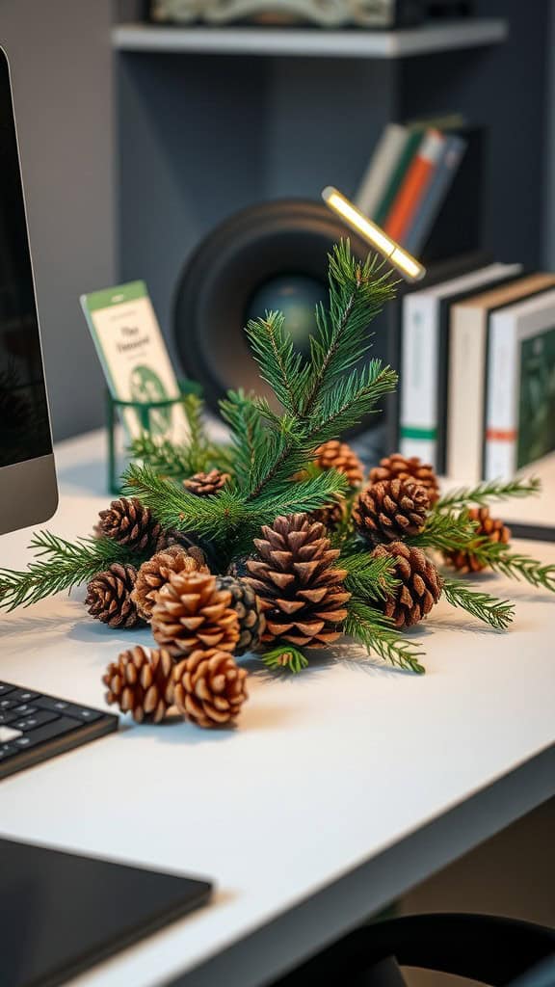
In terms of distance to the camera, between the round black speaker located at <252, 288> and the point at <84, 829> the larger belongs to the round black speaker located at <252, 288>.
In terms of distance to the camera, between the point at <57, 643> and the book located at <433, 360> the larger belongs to the book located at <433, 360>.
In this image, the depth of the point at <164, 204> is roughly 2.7 m.
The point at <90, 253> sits 2.4 m from the camera.
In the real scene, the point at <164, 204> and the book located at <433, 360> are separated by 0.6 m, point to point.
